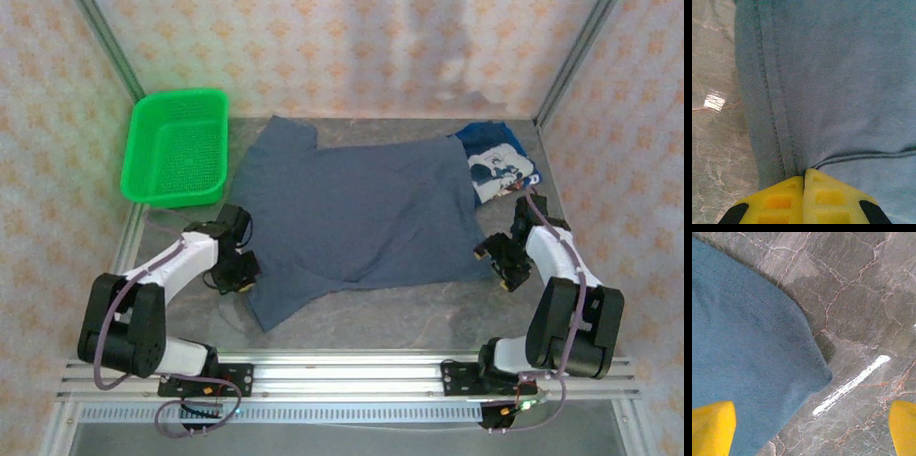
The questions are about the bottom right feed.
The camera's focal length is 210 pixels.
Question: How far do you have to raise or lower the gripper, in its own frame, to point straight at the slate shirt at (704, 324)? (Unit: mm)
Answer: It's 21 mm up.

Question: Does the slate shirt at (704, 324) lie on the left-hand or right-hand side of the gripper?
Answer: Going by the photo, left.

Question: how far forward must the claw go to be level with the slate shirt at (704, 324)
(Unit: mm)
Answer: About 50 mm.

